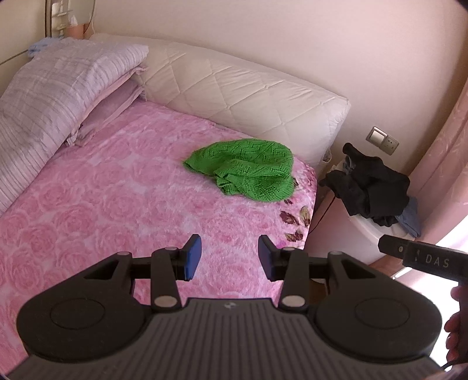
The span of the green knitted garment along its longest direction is 319 millimetres.
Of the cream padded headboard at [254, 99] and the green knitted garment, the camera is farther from the cream padded headboard.
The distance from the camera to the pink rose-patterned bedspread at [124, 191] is 584 millimetres.
